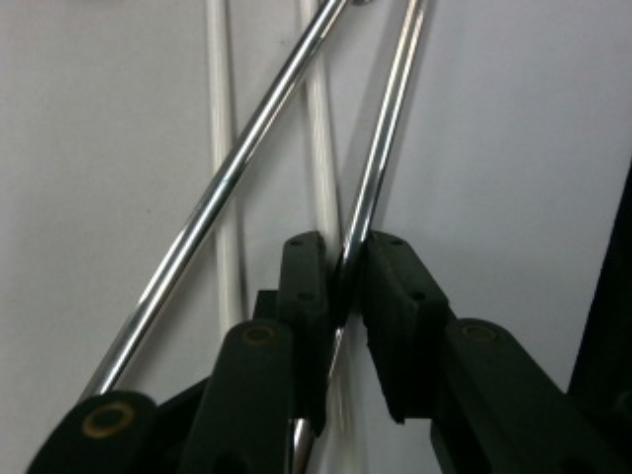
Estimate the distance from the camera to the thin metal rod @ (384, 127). around 0.108 metres
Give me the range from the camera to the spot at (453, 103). around 0.106 metres
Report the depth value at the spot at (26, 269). around 0.118 metres
